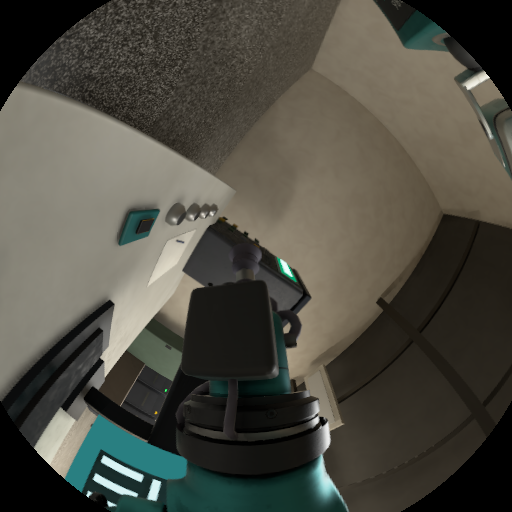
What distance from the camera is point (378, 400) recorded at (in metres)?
2.232

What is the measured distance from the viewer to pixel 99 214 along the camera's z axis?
0.803 feet

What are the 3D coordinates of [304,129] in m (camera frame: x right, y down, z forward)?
(0.936, -2.442, 2.729)

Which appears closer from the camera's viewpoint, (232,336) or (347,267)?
(232,336)

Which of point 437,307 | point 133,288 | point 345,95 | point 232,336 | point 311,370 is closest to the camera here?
point 232,336

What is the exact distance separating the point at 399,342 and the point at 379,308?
3.801 feet

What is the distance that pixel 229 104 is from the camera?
1.540 metres

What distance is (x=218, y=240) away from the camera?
4.813ft

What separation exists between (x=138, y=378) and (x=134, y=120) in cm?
569.9

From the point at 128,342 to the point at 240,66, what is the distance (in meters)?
2.628

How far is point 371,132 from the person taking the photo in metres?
2.625

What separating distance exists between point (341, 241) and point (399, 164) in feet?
8.175

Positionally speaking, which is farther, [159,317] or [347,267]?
[159,317]

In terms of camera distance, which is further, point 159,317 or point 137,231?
point 159,317

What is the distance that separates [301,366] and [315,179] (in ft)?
15.858

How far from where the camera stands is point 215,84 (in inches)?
41.53

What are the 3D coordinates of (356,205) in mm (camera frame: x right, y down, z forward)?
(2046, -1028, 3111)

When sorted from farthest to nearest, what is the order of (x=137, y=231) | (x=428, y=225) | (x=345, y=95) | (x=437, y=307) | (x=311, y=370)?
1. (x=311, y=370)
2. (x=428, y=225)
3. (x=345, y=95)
4. (x=437, y=307)
5. (x=137, y=231)

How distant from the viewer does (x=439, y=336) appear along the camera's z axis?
190.9 centimetres

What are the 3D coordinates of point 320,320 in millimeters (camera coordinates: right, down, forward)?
(1540, 1540, 3854)

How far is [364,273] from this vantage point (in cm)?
351.0

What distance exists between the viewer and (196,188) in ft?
2.190

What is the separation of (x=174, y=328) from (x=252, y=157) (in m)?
4.380
